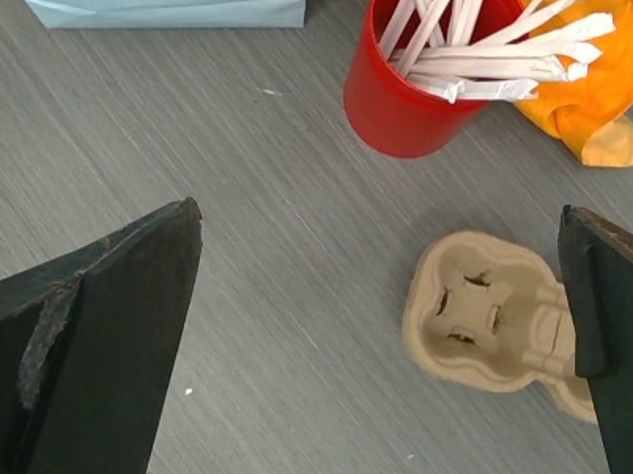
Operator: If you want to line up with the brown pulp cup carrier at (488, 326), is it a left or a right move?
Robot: Right
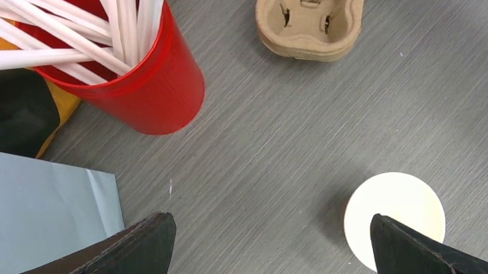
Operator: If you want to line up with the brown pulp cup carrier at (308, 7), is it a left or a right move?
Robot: Right
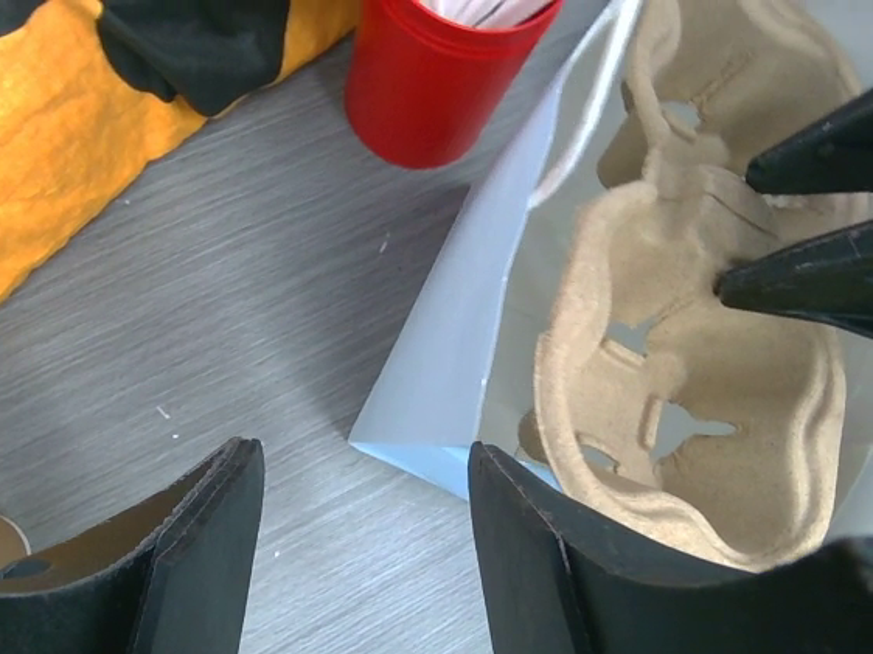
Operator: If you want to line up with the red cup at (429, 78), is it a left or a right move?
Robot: Right
